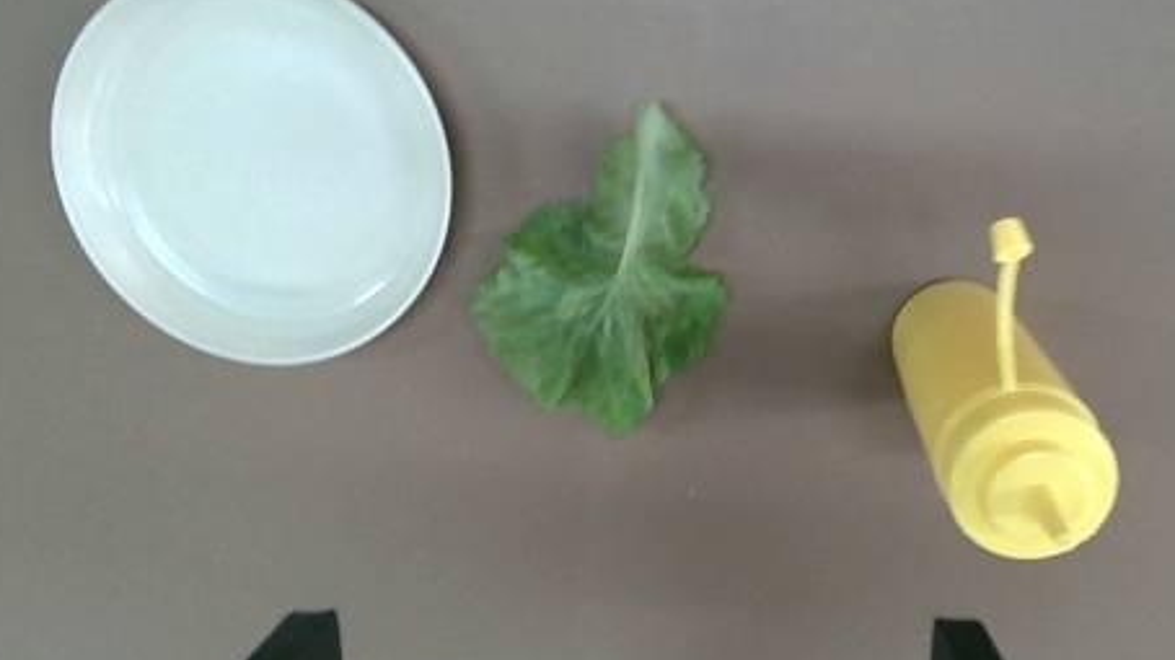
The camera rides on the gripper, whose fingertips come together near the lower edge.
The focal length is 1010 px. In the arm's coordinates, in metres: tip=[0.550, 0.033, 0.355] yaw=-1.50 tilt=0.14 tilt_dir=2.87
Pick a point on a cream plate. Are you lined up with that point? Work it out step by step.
Cream plate: pixel (252, 156)
Spot straight below the gripper: (717, 221)
Offset right in the picture ≈ -0.235 m
Offset up in the picture ≈ 0.036 m
Picture right, in the arm's axes = (cos(yaw), sin(yaw)) = (cos(-1.50), sin(-1.50)) = (0.071, -0.997)
Picture up, in the arm's axes = (-sin(yaw), cos(yaw)) = (0.997, 0.071)
Move = offset right × picture right + offset up × picture up = -0.235 × (0.071, -0.997) + 0.036 × (0.997, 0.071) = (0.019, 0.237) m
Target = tip + move = (0.550, 0.033) + (0.019, 0.237) = (0.569, 0.270) m
Length of the move = √(0.019² + 0.237²) = 0.238 m
Lined up (within 0.02 m)? 0.238 ≥ 0.02, so no
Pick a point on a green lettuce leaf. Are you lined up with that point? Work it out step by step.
Green lettuce leaf: pixel (612, 288)
Spot straight below the gripper: (717, 221)
Offset right in the picture ≈ -0.052 m
Offset up in the picture ≈ -0.030 m
Picture right, in the arm's axes = (cos(yaw), sin(yaw)) = (cos(-1.50), sin(-1.50)) = (0.071, -0.997)
Picture up, in the arm's axes = (-sin(yaw), cos(yaw)) = (0.997, 0.071)
Move = offset right × picture right + offset up × picture up = -0.052 × (0.071, -0.997) + (-0.030) × (0.997, 0.071) = (-0.034, 0.050) m
Target = tip + move = (0.550, 0.033) + (-0.034, 0.050) = (0.516, 0.083) m
Length of the move = √((-0.034)² + 0.050²) = 0.060 m
Lined up (within 0.02 m)? 0.060 ≥ 0.02, so no
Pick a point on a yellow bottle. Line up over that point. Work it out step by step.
Yellow bottle: pixel (1002, 418)
Spot straight below the gripper: (717, 221)
Offset right in the picture ≈ 0.107 m
Offset up in the picture ≈ -0.042 m
Picture right, in the arm's axes = (cos(yaw), sin(yaw)) = (cos(-1.50), sin(-1.50)) = (0.071, -0.997)
Picture up, in the arm's axes = (-sin(yaw), cos(yaw)) = (0.997, 0.071)
Move = offset right × picture right + offset up × picture up = 0.107 × (0.071, -0.997) + (-0.042) × (0.997, 0.071) = (-0.034, -0.110) m
Target = tip + move = (0.550, 0.033) + (-0.034, -0.110) = (0.516, -0.077) m
Length of the move = √((-0.034)² + (-0.110)²) = 0.115 m
Already lined up (within 0.02 m)? 0.115 ≥ 0.02, so no
